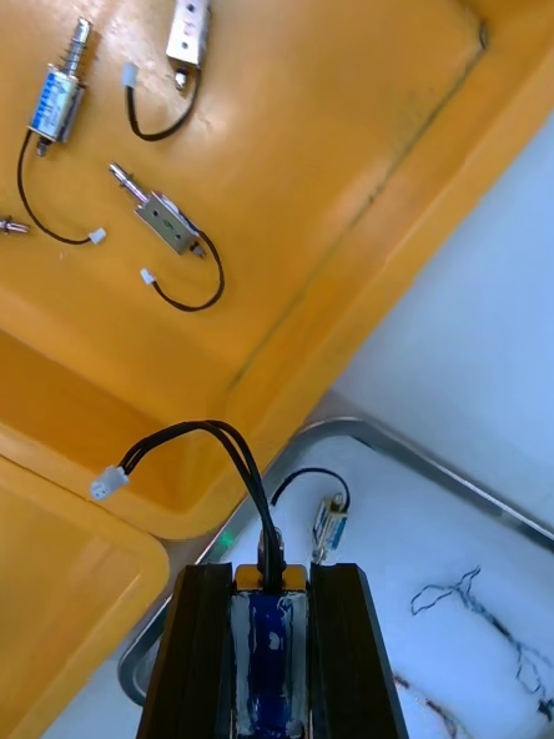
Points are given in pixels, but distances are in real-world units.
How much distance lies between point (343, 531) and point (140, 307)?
19.5 cm

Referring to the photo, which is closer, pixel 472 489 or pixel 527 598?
pixel 472 489

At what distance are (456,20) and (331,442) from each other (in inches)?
9.09

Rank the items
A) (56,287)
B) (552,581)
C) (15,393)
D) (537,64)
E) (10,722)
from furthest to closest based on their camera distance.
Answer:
(552,581) → (10,722) → (56,287) → (15,393) → (537,64)

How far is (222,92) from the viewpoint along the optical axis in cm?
22.9

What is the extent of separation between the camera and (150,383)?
28.2cm

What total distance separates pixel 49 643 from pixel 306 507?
19.3 cm

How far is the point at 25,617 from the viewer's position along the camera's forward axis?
0.336 metres

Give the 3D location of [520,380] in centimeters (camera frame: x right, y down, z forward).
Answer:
(15.0, 0.6, 30.1)

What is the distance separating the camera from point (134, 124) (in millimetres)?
229

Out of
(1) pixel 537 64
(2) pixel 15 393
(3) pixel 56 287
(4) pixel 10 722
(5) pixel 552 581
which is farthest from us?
(5) pixel 552 581

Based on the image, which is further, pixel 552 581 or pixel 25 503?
pixel 552 581

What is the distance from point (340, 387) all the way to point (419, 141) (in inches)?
5.52

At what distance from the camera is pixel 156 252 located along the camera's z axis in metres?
0.255

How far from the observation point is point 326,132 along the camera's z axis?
24.0cm

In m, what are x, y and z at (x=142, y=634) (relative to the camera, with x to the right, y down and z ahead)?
(-0.086, 0.169, 0.316)

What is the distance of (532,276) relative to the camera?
0.910ft

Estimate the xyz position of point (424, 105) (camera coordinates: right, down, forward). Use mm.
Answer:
(74, -132, 238)

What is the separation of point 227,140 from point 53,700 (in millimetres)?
319

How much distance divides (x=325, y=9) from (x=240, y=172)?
0.083 metres

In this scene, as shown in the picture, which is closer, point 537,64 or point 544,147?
point 537,64

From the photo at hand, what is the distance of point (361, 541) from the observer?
1.093 feet

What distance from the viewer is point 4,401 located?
8.95 inches
